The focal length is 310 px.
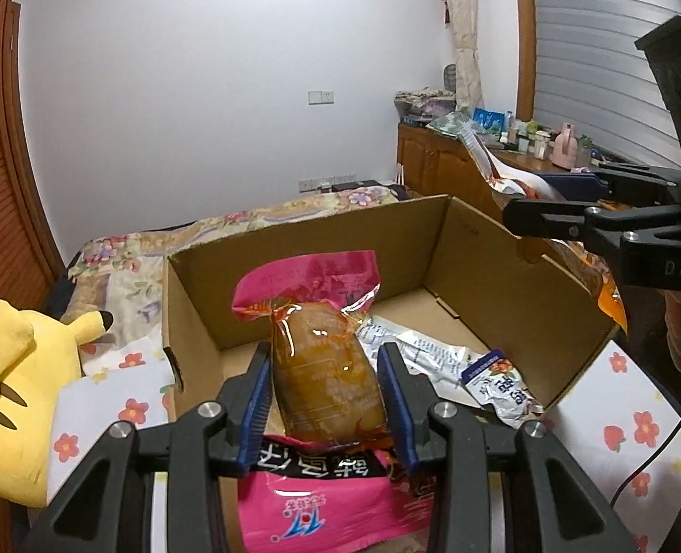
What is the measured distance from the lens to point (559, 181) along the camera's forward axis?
0.151m

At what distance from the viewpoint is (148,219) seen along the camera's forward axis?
1688mm

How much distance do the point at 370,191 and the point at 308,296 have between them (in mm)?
1349

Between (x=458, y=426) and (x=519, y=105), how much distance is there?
2.031m

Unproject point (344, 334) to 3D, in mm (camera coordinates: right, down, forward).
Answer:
(1, 19, 102)

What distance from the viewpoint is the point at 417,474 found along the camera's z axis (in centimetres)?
6.3

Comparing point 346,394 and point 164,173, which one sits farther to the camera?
point 164,173

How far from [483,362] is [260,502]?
263mm

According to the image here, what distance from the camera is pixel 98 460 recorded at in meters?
0.045

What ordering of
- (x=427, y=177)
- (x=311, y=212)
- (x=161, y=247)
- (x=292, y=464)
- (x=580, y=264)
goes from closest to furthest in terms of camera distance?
(x=292, y=464) < (x=580, y=264) < (x=161, y=247) < (x=311, y=212) < (x=427, y=177)

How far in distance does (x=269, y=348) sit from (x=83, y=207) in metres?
2.126

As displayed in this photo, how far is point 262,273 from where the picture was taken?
116mm

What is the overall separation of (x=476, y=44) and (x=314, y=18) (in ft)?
3.451

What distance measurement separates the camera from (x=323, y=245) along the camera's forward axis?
294 millimetres

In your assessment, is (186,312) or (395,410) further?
(186,312)

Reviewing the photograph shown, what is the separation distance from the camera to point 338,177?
210.4cm

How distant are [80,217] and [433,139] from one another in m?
2.326

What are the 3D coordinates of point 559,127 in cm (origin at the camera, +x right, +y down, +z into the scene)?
(126.9, -84.5, 129.1)

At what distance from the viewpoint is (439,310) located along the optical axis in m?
0.358

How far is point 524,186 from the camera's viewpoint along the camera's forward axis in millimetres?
150

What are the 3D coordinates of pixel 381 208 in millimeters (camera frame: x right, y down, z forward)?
(41, -67, 302)

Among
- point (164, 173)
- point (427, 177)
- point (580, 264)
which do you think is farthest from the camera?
point (427, 177)
